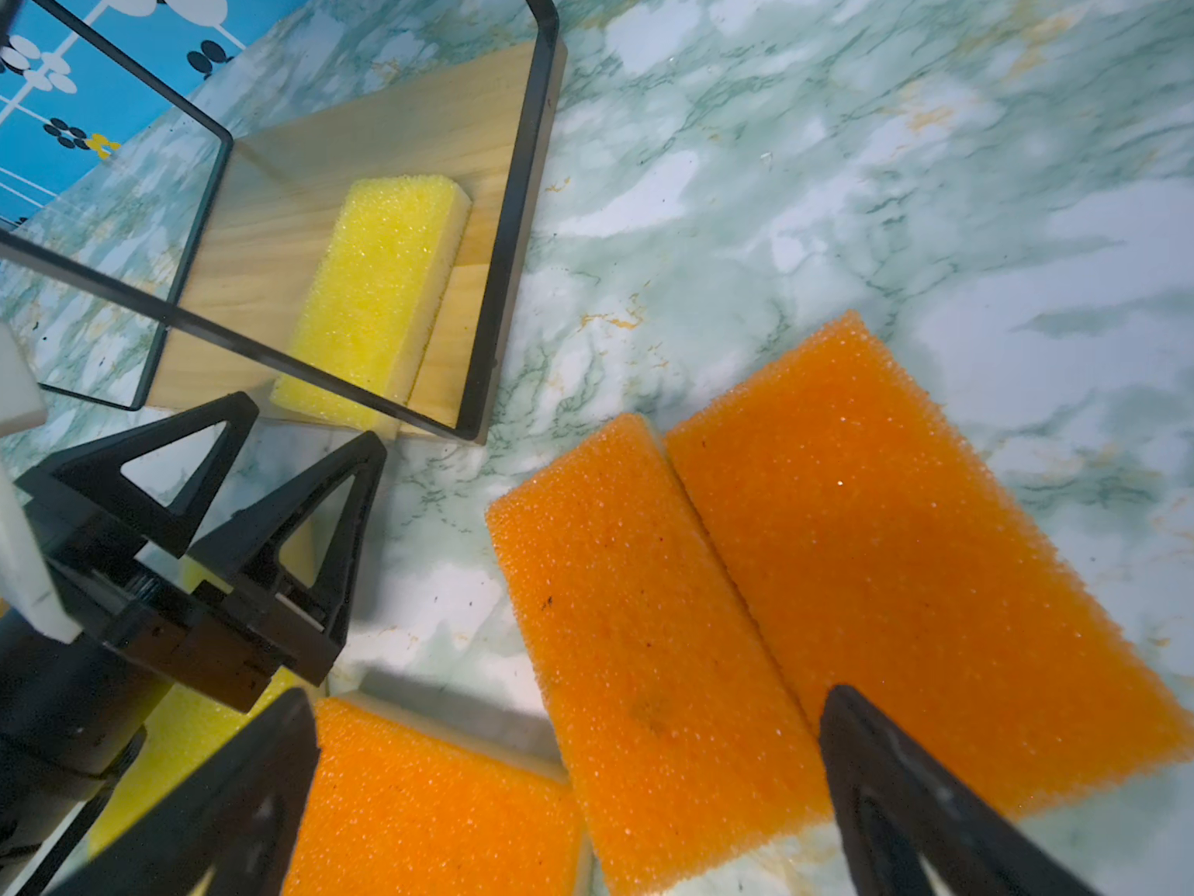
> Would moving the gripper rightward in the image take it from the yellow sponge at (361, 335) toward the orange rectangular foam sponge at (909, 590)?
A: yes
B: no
A: yes
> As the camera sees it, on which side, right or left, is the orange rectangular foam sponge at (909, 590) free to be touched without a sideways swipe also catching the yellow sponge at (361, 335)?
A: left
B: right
B: right
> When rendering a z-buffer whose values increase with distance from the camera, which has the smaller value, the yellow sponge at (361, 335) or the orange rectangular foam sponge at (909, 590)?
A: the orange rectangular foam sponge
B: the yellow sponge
A: the orange rectangular foam sponge
